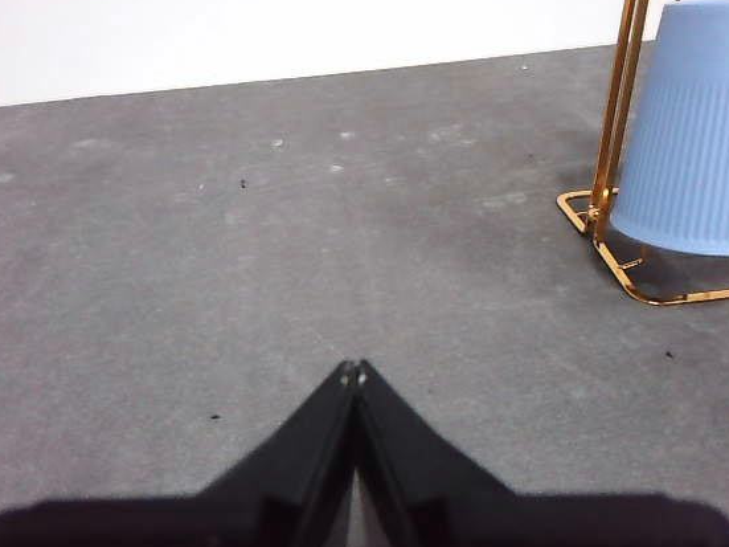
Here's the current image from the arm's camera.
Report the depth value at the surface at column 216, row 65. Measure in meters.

About 0.69 m.

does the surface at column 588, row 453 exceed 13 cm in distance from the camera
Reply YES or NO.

YES.

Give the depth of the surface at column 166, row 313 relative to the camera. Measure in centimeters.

About 34 cm.

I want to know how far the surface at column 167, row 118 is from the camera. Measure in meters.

About 0.61 m.

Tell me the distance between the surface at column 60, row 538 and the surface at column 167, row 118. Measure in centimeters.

About 61 cm.

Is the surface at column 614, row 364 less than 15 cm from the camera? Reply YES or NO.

NO.

